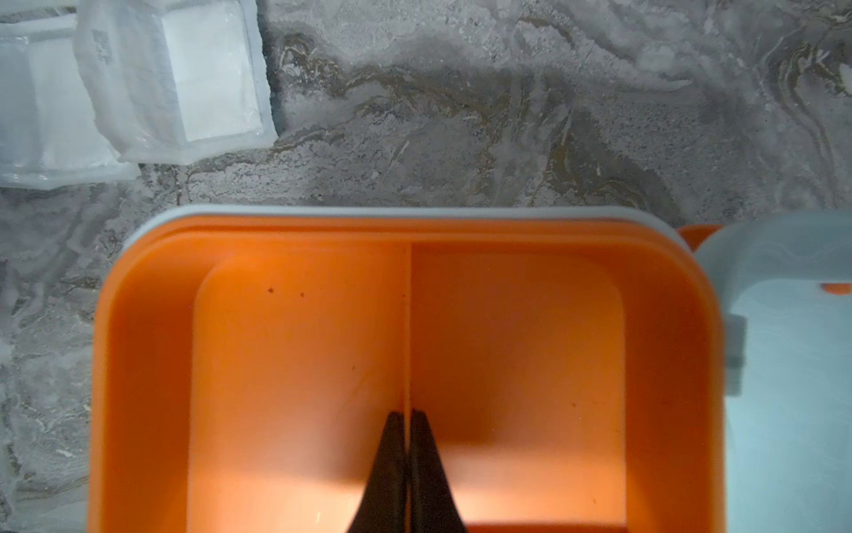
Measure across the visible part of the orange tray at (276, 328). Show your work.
True size ≈ 17.6 cm
Edges: (93, 374), (722, 374)
Size in the image = 722 - 93 = 629 px
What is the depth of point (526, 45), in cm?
19.5
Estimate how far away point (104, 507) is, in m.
0.08
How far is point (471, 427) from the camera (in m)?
0.11
